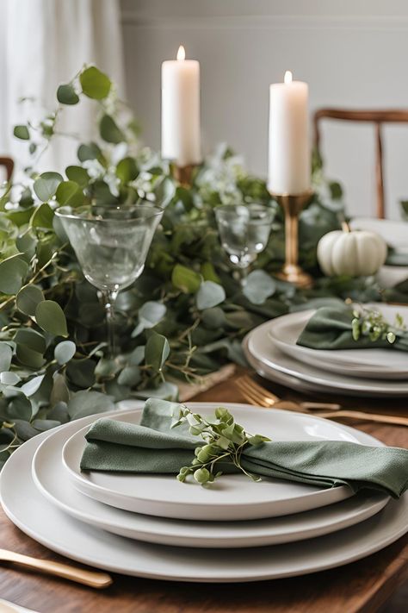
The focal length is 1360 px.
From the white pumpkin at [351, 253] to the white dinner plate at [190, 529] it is 0.72 m.
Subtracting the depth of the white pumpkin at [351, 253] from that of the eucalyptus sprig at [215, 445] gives -0.58 m.
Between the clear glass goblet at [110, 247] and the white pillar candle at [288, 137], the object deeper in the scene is the white pillar candle.
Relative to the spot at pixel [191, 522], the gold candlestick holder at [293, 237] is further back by 0.66 m.
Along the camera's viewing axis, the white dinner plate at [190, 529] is 1.05 m out.
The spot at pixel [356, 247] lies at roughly 1.70 m from the camera.
